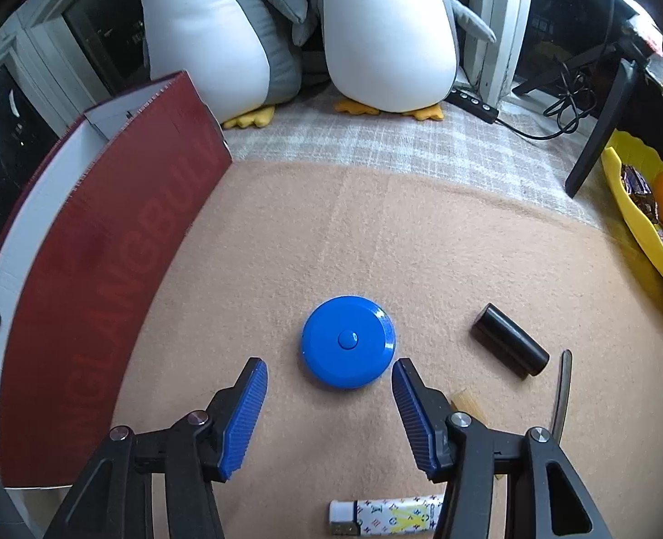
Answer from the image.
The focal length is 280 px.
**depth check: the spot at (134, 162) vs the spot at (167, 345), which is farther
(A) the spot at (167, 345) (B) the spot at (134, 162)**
(A)

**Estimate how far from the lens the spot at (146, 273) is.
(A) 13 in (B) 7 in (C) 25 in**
(B)

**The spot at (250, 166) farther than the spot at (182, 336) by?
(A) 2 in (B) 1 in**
(A)

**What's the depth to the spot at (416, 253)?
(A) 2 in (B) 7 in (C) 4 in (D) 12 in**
(B)

